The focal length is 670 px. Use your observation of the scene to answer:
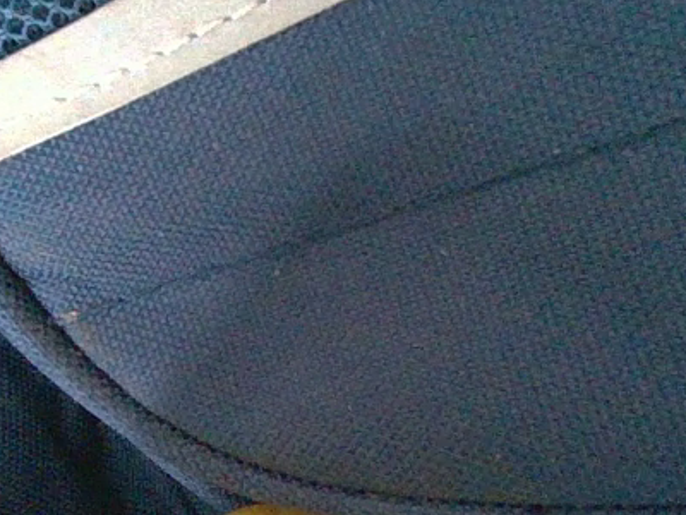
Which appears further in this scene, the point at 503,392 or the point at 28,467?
the point at 28,467

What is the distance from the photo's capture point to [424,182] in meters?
0.065

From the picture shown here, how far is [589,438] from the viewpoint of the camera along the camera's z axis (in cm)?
6.7

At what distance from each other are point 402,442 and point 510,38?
41mm

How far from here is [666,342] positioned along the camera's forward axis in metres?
0.064

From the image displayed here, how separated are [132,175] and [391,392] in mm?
35

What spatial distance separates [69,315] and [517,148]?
0.171 feet

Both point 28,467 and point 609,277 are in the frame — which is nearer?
point 609,277

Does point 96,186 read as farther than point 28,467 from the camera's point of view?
No

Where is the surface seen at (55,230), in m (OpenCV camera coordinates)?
(-0.032, -0.003, 0.072)

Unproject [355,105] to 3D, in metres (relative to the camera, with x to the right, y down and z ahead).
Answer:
(0.001, -0.014, 0.063)

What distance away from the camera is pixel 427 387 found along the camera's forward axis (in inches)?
2.76

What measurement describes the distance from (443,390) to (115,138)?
43 millimetres

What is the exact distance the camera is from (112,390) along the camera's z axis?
0.248ft

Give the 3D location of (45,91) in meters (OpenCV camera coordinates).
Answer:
(-0.031, -0.017, 0.067)

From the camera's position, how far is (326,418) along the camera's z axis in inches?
2.88

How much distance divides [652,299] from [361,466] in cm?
3.4

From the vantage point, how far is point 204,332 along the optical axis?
7.4 cm

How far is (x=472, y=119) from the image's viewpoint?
6.2cm

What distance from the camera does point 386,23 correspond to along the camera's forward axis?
0.060 metres
